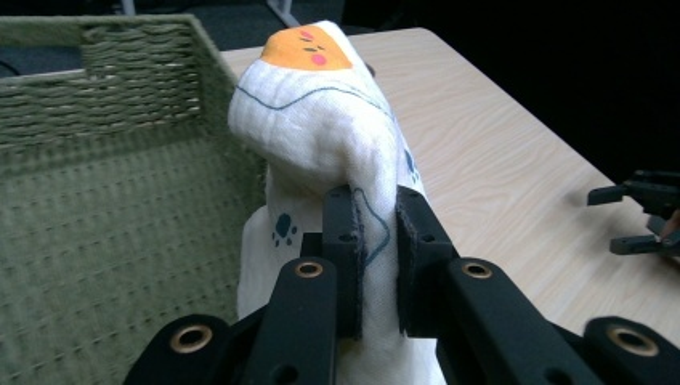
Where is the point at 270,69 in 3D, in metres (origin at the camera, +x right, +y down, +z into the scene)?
(-0.025, -0.043, 0.122)

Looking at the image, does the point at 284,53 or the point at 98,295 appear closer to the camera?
the point at 284,53

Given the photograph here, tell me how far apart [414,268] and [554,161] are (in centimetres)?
55.0

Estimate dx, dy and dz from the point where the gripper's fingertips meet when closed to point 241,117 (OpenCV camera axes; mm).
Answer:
(-43, -33, 4)

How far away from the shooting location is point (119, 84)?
0.30 metres

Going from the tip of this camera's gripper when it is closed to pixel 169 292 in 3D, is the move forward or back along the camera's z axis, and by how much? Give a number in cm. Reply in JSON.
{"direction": "forward", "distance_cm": 15.0}

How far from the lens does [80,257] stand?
26.1 centimetres

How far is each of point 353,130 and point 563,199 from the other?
19.16 inches

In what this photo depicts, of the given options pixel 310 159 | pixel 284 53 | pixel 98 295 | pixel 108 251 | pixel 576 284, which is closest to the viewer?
pixel 310 159

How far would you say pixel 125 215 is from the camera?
29.0cm

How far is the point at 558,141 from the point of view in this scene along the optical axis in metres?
0.56

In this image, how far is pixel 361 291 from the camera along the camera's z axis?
8.4 cm

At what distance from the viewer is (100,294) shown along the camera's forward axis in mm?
250

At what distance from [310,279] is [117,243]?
27.0cm

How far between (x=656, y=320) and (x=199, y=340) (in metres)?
0.52

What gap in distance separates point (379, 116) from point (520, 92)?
83.8 cm

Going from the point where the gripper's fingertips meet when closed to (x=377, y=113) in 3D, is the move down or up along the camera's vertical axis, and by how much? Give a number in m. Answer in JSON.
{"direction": "up", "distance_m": 0.032}

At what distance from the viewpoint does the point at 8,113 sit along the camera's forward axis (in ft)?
0.90

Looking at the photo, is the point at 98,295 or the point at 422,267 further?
the point at 98,295

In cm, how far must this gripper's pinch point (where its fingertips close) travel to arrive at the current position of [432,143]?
38.2

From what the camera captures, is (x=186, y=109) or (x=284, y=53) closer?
(x=284, y=53)

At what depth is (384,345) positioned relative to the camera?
0.278ft

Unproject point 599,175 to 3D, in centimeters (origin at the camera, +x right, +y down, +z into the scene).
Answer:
(40.3, -2.7, 53.7)

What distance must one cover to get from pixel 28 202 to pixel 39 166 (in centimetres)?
3.9

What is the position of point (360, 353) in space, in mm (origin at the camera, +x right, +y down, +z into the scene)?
(5, 39, 85)

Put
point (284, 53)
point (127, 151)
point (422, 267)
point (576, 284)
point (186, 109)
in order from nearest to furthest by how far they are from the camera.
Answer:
point (422, 267) → point (284, 53) → point (127, 151) → point (186, 109) → point (576, 284)

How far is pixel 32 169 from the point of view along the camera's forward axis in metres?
0.29
